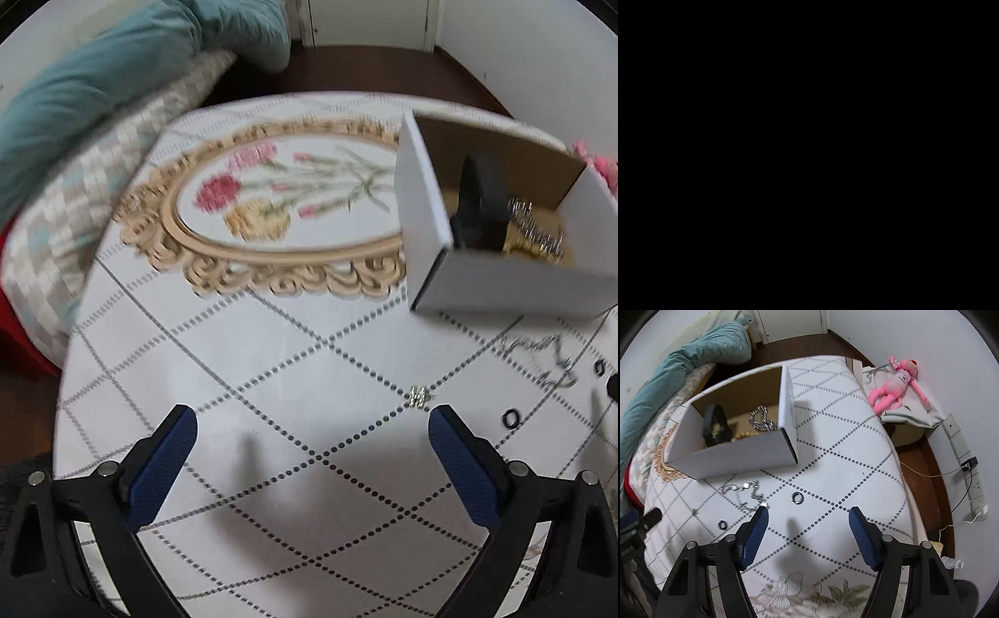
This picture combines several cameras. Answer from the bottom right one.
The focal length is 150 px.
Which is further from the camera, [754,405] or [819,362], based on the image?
[819,362]

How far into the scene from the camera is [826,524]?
0.481ft

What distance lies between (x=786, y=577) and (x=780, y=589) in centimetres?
1.9

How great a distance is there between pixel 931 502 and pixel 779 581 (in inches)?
28.53

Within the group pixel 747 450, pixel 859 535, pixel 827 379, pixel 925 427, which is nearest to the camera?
pixel 859 535

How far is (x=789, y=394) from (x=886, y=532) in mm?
191

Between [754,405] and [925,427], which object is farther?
[925,427]

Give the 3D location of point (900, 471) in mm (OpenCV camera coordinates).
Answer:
(122, 1, 167)

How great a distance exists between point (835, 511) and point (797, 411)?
0.498 feet

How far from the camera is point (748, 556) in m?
0.06

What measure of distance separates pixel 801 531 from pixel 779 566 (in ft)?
0.16

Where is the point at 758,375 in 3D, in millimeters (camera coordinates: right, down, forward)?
(-70, -132, 163)

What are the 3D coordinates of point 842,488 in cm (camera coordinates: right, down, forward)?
(3.7, 1.9, 15.8)

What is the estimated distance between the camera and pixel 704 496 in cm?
17.6

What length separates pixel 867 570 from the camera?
0.12 meters

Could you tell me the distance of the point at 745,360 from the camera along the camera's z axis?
93.4cm

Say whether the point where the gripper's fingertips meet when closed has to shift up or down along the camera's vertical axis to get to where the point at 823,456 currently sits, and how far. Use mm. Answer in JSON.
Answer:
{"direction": "up", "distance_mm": 54}

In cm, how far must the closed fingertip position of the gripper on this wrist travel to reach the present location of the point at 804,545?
4.4

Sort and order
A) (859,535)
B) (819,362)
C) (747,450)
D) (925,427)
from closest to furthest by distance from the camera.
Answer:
(859,535) → (747,450) → (819,362) → (925,427)

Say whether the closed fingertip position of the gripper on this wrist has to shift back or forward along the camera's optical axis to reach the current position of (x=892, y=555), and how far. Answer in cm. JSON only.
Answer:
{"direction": "back", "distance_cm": 7.7}

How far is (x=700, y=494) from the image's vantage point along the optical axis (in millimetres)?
178

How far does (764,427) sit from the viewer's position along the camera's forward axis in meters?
0.20

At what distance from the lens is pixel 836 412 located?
19.8cm

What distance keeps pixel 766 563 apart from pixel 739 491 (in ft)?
0.31

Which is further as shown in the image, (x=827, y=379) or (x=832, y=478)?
(x=827, y=379)

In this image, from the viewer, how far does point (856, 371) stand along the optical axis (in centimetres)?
29.3

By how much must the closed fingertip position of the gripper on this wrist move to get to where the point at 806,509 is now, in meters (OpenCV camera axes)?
(-0.003, 0.005, 0.026)
